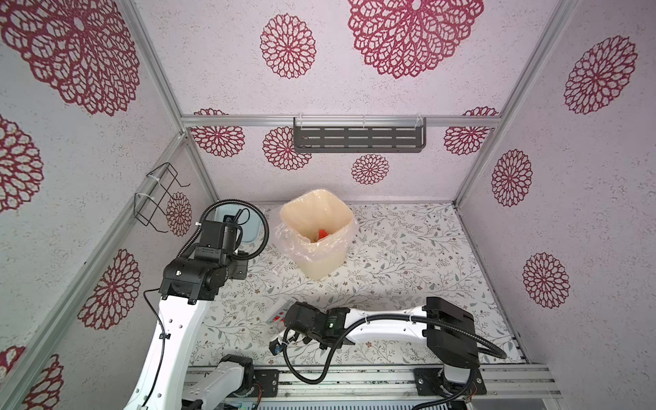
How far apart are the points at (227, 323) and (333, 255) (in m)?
0.439
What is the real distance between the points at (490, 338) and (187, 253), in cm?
93.9
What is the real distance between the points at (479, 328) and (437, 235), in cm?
40.2
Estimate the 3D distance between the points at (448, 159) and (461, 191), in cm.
20.4
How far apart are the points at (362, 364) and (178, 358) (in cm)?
58.0
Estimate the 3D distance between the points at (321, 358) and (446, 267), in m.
0.598
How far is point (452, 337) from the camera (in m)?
0.452
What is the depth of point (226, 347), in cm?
82.7
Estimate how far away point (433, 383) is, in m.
0.756
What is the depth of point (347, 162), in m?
1.113
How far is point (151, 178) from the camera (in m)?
0.789
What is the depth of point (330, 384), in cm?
76.9
